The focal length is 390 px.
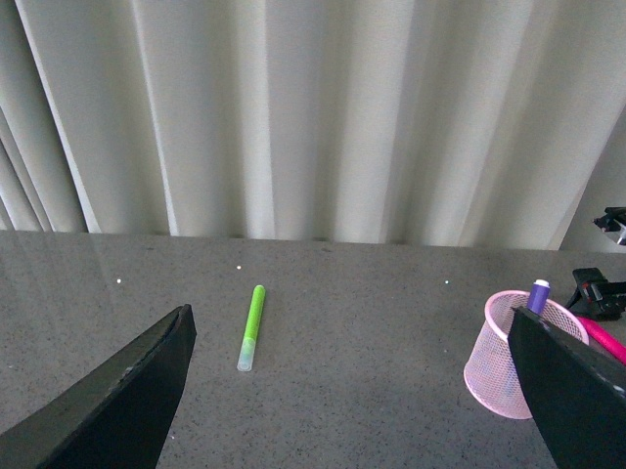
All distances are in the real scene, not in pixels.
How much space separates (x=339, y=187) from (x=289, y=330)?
10.13 inches

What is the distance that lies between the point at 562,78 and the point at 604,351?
0.365m

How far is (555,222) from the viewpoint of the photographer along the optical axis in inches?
25.12

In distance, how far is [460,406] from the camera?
0.398 meters

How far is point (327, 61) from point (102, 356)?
1.492 feet

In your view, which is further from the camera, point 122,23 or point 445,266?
point 445,266

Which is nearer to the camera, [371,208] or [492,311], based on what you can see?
[492,311]

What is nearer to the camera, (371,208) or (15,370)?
(15,370)

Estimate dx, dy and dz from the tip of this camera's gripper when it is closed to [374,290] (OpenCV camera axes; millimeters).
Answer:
(78, 50, 450)

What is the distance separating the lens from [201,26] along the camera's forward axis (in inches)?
19.58

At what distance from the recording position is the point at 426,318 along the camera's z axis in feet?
1.670

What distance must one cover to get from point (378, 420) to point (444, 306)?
0.683ft

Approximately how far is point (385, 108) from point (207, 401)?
42.5 centimetres

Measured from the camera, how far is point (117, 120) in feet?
1.874

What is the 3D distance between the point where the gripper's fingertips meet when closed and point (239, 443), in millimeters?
311

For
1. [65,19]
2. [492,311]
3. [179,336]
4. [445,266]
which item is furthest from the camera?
[445,266]

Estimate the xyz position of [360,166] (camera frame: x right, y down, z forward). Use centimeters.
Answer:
(7.2, -11.1, 59.2)

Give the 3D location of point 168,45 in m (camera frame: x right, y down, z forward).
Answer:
(-0.183, -0.248, 0.493)

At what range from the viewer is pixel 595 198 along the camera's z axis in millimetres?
633

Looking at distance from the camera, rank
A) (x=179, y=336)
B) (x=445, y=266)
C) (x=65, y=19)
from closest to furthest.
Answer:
(x=179, y=336), (x=65, y=19), (x=445, y=266)

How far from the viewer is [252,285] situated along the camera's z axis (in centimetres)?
55.0

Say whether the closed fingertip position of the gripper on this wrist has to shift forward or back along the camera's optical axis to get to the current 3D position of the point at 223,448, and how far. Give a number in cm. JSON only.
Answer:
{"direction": "forward", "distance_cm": 24.8}

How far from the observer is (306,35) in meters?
0.489

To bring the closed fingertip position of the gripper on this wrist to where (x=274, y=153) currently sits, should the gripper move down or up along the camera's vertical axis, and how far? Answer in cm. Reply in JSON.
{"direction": "up", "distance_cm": 14.5}

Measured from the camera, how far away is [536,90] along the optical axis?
0.549 metres

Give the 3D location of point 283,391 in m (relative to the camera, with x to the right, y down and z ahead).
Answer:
(-0.031, 0.157, 0.404)

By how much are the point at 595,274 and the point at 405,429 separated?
34.1 centimetres
